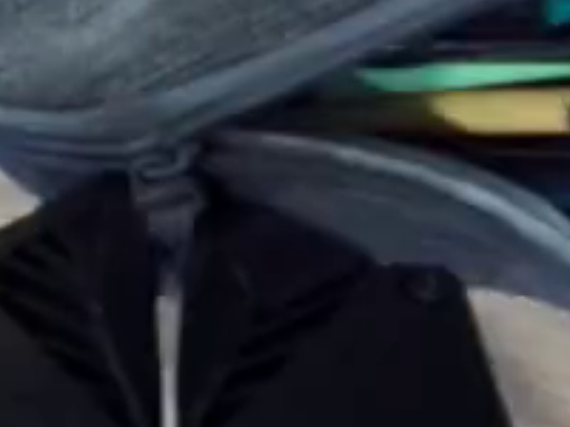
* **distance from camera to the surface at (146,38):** 18.7 cm.
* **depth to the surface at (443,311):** 15.4 cm.
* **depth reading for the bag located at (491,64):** 23.5 cm.
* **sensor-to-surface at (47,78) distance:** 19.4 cm.
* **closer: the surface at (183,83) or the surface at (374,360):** The surface at (374,360).
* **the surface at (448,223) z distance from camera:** 20.2 cm.
